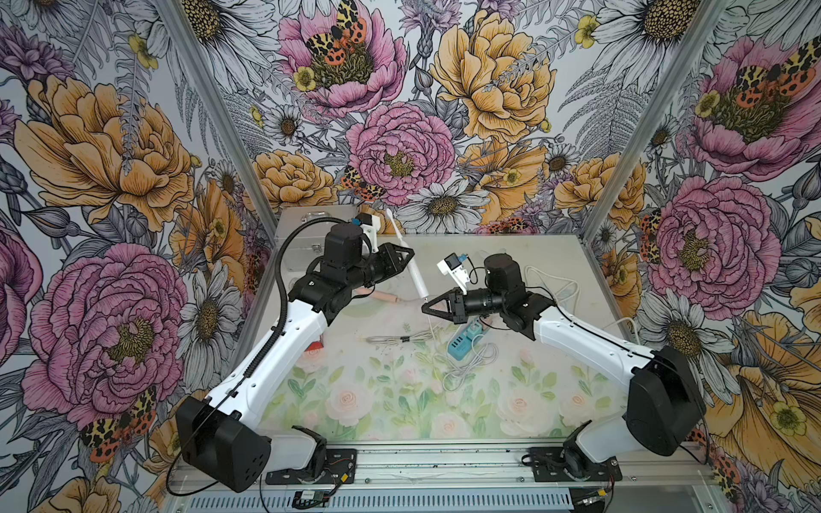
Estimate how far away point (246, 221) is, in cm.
106.7
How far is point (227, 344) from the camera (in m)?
0.95
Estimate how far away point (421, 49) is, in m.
0.80
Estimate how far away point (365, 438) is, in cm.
79.5
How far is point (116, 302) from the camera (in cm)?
60.6
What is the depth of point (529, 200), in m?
1.16
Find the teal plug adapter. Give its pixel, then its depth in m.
(474, 330), 0.900 m
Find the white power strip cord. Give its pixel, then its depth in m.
(571, 281), 1.092 m
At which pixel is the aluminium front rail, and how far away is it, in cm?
(387, 470), 76.3 cm
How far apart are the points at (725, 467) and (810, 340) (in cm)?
35.5
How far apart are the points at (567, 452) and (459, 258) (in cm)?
46.0
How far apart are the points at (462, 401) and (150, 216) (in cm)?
83.6
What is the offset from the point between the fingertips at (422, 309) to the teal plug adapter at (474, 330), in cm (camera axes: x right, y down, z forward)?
14.5, 7.9, 15.8
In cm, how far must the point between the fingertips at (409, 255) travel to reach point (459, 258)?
11.9
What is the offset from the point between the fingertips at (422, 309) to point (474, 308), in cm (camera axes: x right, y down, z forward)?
11.1, -1.1, -5.3
